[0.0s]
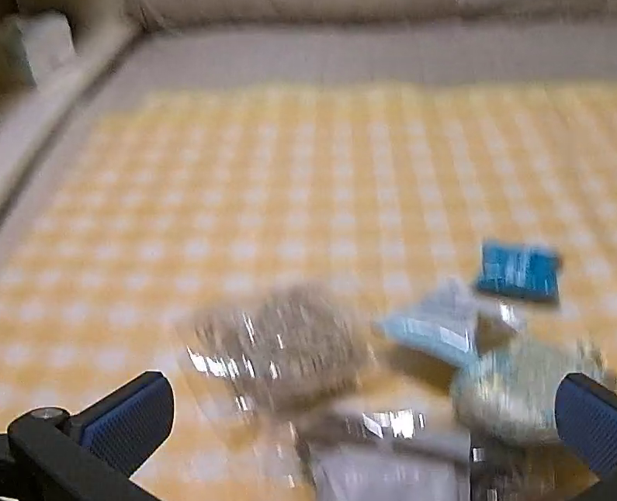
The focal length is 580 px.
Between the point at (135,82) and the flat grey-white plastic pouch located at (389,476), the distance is 667 millimeters.
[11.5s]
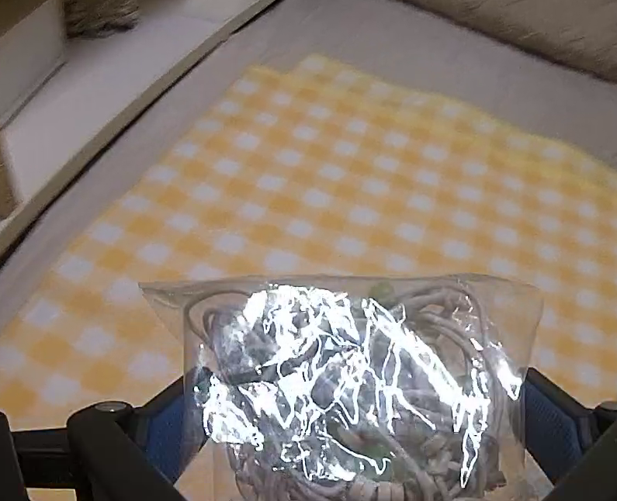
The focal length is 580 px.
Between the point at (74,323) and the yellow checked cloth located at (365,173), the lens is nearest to the point at (74,323).
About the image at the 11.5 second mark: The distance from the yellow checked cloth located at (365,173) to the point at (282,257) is 131 millimeters.
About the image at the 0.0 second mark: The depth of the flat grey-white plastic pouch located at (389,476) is 237 millimeters.
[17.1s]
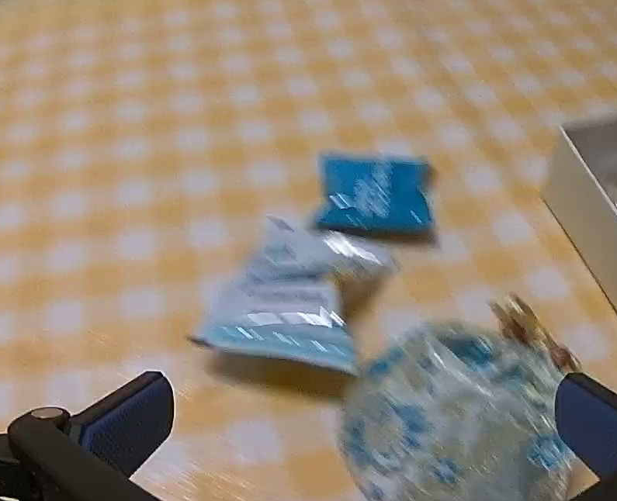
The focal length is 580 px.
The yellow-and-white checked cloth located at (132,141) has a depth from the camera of 346 millimeters.
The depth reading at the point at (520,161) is 330 millimeters.
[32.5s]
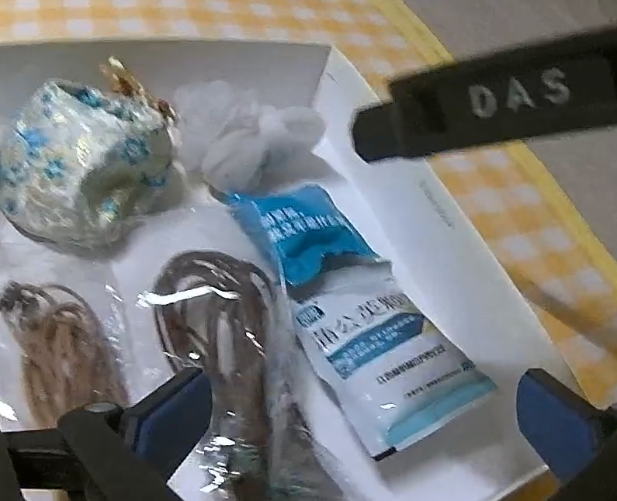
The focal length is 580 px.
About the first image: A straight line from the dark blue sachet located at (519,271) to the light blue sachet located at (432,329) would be 100 millimeters long.
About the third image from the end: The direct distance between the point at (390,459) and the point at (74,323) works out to 264 millimeters.
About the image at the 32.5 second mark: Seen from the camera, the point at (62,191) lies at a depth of 232 millimeters.
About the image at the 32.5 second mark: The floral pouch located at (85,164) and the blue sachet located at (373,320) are 141 millimeters apart.
